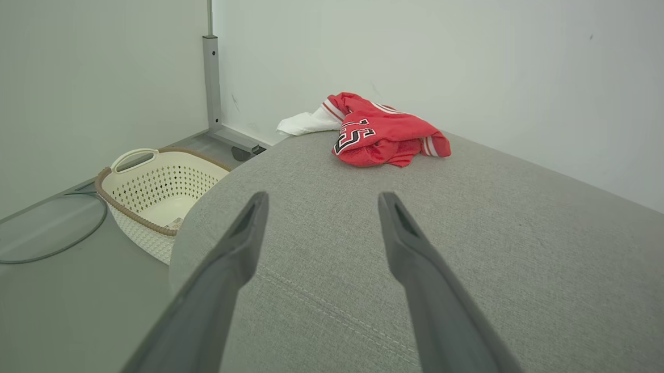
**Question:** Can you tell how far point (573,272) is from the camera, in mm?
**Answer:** 290 millimetres.

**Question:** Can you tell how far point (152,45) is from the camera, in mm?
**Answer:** 649 millimetres.

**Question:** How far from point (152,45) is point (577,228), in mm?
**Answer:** 905 millimetres.

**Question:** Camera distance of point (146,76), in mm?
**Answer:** 671 millimetres.

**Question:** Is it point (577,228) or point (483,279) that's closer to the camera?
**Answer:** Point (483,279).

